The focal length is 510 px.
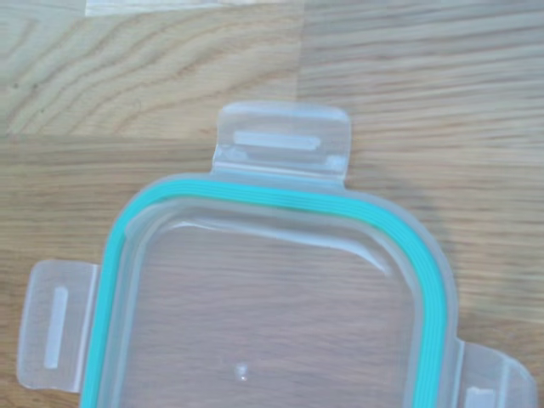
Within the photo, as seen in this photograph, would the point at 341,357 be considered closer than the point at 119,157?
Yes

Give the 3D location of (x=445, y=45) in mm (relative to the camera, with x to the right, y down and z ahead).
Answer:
(53, -51, 163)

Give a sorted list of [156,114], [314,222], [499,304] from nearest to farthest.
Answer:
[499,304]
[314,222]
[156,114]

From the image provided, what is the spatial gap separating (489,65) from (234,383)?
13.5 cm

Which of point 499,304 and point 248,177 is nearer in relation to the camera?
point 499,304

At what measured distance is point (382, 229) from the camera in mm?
161

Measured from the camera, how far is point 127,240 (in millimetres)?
194

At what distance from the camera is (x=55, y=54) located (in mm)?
221

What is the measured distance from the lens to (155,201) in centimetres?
19.0

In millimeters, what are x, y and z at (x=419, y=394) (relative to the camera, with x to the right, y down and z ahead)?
(42, 56, 153)

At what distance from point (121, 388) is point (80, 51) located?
13.8 centimetres

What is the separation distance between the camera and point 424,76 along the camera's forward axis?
0.541 ft

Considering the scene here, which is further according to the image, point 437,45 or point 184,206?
point 184,206

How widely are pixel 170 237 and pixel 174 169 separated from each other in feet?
0.086

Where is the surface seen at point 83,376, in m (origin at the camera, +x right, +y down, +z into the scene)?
(-0.074, 0.064, 0.196)

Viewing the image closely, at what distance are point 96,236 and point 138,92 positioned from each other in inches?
2.38

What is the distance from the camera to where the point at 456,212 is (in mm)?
159

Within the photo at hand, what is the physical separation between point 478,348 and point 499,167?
5.4 centimetres

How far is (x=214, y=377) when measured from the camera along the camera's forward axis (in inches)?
7.22

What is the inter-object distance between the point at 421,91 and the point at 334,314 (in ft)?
0.256

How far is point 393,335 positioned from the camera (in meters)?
0.162

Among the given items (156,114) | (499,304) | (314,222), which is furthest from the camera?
(156,114)

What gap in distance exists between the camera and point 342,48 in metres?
0.175
